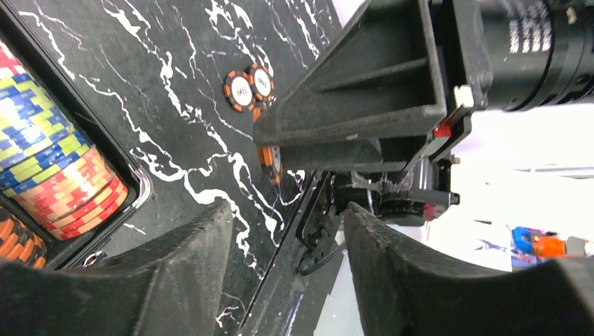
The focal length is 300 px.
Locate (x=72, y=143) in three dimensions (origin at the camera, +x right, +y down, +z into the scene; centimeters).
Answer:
(-10.1, -1.3, 13.9)

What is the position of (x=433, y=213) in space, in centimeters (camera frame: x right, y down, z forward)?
(15.4, 4.6, 32.7)

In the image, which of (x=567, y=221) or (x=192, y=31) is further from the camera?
(x=567, y=221)

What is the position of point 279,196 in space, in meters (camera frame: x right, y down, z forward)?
(-0.014, 0.028, 0.332)

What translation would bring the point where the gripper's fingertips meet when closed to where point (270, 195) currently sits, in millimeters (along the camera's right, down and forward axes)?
(-20, 8, 172)

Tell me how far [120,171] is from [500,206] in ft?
1.124

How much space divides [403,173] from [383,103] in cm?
21.7

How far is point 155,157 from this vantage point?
21.9 centimetres

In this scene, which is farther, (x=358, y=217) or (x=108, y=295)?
(x=358, y=217)

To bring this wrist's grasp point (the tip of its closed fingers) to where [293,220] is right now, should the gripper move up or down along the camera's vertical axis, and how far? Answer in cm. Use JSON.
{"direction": "down", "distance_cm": 3.9}

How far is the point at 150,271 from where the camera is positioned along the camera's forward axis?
64 millimetres

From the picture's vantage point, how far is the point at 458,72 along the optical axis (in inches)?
4.93

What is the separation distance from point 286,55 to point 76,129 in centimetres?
26.3

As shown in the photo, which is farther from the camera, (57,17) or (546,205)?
(546,205)

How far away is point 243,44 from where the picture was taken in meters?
0.301

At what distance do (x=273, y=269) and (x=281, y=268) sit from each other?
0.013 meters

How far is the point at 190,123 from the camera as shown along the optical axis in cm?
24.5

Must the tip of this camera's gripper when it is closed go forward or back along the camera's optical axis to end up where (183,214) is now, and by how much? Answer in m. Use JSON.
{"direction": "forward", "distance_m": 0.085}

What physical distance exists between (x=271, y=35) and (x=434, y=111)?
273 mm

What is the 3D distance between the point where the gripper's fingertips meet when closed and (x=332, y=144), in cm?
5.1

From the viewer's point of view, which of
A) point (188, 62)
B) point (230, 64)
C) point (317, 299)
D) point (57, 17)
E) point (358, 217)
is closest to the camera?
point (358, 217)

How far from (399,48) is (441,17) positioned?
0.073 feet

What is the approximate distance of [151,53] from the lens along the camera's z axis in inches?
8.74

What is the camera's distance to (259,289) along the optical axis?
0.299m

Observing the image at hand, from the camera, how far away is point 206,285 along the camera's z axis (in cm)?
10.2

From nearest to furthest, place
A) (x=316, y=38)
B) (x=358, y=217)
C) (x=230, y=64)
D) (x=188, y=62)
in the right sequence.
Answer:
(x=358, y=217) < (x=188, y=62) < (x=230, y=64) < (x=316, y=38)

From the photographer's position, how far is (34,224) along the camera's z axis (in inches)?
5.52
